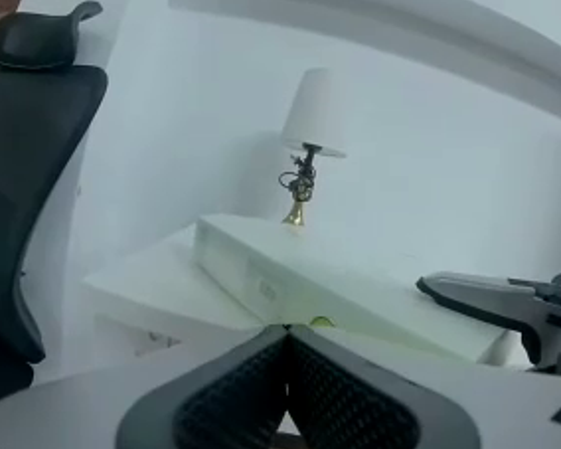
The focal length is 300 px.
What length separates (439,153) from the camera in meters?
0.793

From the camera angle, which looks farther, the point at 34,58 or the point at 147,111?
the point at 147,111

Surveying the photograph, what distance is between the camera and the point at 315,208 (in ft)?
2.673

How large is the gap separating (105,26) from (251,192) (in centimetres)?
57.2

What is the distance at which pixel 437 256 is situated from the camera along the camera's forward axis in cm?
84.2

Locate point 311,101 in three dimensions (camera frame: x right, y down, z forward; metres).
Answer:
(0.065, -0.254, 0.583)

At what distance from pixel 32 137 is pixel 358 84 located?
79.3 cm

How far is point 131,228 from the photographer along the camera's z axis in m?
0.820

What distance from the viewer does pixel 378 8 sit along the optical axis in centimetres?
72.1

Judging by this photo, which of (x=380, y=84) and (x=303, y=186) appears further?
(x=380, y=84)

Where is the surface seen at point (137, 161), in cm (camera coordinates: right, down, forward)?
(-41.2, -17.2, 79.1)

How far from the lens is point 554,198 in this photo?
81.9 cm

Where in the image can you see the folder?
(303, 269)

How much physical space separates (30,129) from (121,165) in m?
0.319

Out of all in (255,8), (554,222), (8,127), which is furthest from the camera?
(554,222)

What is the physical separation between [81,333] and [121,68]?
2.222ft

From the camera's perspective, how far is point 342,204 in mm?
814

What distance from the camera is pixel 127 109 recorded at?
706 millimetres
